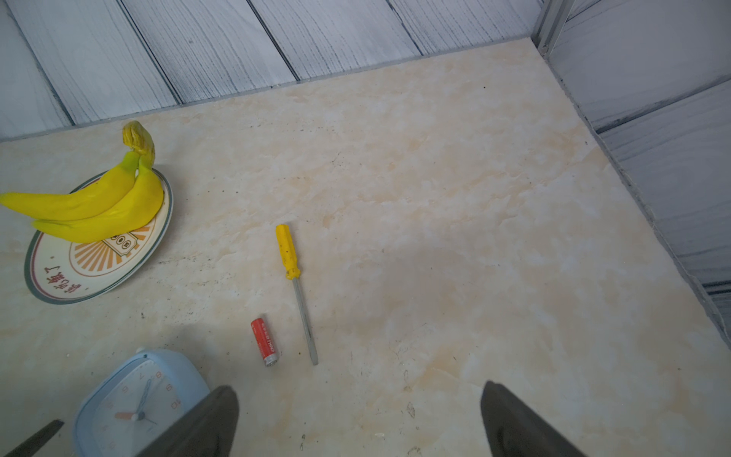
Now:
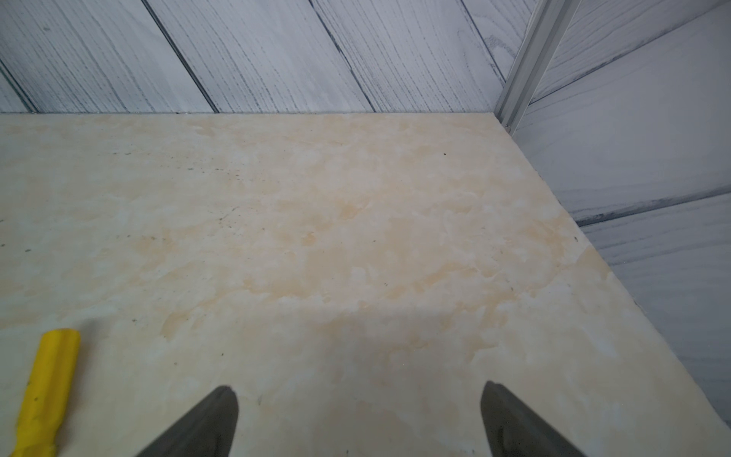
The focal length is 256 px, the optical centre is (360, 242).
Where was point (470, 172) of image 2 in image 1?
[505, 100]
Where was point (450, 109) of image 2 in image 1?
[490, 39]
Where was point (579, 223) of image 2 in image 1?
[600, 129]
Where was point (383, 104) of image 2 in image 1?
[430, 46]
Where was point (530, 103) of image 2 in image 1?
[567, 20]
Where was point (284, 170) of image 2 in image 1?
[363, 121]
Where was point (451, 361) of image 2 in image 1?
[487, 226]
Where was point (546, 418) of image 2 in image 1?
[543, 248]
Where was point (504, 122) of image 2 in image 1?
[542, 43]
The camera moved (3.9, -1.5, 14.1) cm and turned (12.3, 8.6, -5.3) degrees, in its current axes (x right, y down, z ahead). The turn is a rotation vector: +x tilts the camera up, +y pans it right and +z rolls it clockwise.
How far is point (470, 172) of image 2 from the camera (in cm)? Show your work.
In image 1: (505, 100)
Lens distortion: small, but non-square pixels can throw off triangulation
Estimated depth ≈ 29.5 cm
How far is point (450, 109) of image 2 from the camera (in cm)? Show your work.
In image 1: (490, 39)
Lens distortion: small, but non-square pixels can throw off triangulation
Estimated depth ≈ 39.5 cm
